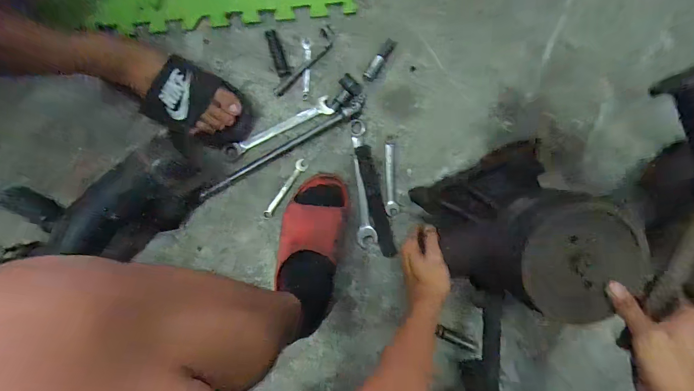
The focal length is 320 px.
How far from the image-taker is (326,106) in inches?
22.50

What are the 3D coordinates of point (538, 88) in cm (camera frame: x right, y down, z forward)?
(33.9, -19.0, 57.1)

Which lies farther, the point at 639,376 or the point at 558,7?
the point at 558,7

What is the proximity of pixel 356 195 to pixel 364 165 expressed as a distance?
0.183 feet

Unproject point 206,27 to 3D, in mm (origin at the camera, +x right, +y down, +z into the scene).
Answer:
(-247, -295, 567)

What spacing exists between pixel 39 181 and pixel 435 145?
66.9cm

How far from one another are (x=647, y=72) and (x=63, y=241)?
98.1 centimetres

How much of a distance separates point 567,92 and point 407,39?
0.297 m

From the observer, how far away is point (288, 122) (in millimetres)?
582

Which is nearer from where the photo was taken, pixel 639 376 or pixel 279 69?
pixel 639 376

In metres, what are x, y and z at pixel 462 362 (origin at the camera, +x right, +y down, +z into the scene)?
(0.202, 0.293, 0.569)

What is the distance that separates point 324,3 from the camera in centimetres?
56.4

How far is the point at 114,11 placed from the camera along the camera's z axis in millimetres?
570

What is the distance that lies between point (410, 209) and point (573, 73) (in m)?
0.371

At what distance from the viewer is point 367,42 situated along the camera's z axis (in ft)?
1.881

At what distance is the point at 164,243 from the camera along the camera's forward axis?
585 millimetres

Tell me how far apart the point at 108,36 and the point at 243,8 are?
238 millimetres

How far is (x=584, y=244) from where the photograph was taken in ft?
1.405

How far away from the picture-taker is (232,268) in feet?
2.011

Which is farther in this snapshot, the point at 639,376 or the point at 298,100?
the point at 298,100

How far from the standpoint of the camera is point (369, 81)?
1.888ft
